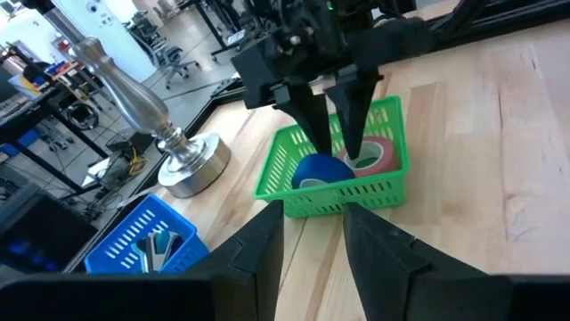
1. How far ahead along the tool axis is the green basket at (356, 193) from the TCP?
Approx. 14 centimeters
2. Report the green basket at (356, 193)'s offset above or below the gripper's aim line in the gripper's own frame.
6 centimeters down
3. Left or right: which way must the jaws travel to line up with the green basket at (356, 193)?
Right
